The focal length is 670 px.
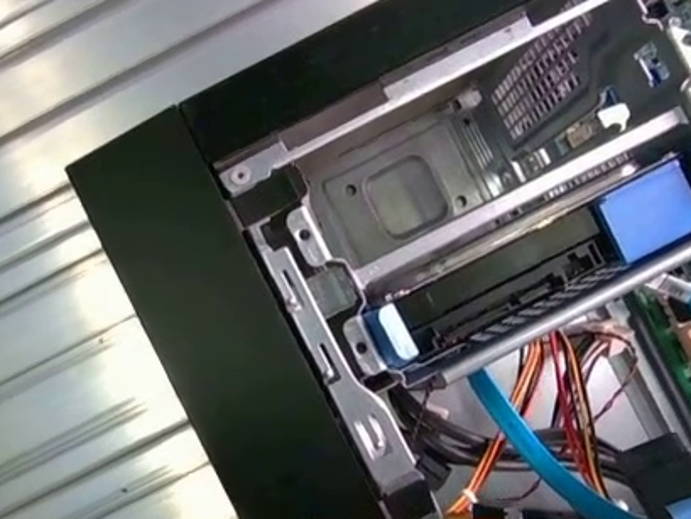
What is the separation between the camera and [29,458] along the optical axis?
0.339m

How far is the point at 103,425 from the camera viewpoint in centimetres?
34.3

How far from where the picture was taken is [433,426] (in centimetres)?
27.8

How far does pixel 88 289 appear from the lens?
1.146 ft

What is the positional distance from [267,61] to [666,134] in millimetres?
120

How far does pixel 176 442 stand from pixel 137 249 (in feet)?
0.647

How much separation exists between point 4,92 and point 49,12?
50mm

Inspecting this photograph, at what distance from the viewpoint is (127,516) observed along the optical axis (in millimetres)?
338

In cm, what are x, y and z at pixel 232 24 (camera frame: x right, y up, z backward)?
(-6.1, 12.6, -36.2)

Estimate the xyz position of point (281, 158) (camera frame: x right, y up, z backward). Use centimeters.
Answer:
(-1.8, 2.8, -18.5)

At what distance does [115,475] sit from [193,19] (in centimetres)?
24.8

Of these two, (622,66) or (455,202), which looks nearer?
(622,66)

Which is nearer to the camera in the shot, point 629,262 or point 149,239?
point 149,239

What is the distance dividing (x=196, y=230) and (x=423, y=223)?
192mm

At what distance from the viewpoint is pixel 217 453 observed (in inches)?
6.84

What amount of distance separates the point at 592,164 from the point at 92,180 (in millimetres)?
143

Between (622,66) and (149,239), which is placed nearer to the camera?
(149,239)

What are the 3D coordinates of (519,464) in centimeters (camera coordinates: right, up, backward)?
(7.3, -8.6, -28.3)

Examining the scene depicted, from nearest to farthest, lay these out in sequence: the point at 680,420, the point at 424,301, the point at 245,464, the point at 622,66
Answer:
the point at 245,464
the point at 424,301
the point at 622,66
the point at 680,420

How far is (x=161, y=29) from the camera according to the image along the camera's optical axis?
36.0 centimetres

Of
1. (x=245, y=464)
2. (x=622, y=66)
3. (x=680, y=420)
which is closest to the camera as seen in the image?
(x=245, y=464)

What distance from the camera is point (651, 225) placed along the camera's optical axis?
0.199m

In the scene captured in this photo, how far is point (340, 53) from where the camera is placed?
182mm
